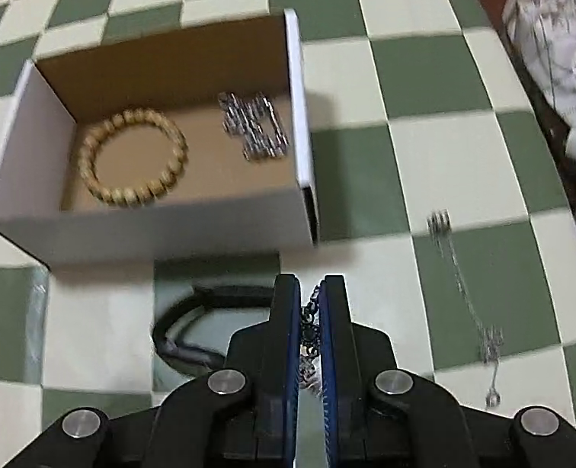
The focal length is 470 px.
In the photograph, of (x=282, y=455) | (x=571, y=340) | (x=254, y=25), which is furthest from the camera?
(x=254, y=25)

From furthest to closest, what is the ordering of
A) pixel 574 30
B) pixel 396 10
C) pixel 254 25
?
pixel 574 30
pixel 396 10
pixel 254 25

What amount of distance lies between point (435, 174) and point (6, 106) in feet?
1.179

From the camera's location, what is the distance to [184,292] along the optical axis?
27.0 centimetres

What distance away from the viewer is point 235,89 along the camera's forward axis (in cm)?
31.0

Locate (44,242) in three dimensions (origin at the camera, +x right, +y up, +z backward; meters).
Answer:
(-0.141, -0.009, -0.247)

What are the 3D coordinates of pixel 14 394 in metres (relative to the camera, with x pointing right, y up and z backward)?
(-0.174, -0.108, -0.253)

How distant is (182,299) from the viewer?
248 millimetres

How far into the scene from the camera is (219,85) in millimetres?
307

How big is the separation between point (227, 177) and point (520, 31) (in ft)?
2.054

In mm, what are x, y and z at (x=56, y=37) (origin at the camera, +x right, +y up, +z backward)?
(-225, 179, -382)

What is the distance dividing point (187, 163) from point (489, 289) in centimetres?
20.4

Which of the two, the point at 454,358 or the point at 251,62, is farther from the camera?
the point at 251,62

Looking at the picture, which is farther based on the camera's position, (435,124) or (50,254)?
(435,124)

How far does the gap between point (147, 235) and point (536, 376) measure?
0.224 metres

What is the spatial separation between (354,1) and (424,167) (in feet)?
0.545

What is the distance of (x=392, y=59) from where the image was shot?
0.321m

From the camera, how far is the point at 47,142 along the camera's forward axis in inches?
11.33

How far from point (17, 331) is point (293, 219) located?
0.651 ft

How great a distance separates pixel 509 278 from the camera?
0.817ft

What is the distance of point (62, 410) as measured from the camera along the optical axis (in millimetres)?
247

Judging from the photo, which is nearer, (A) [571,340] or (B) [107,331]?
(A) [571,340]

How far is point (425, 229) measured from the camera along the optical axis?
0.268 metres
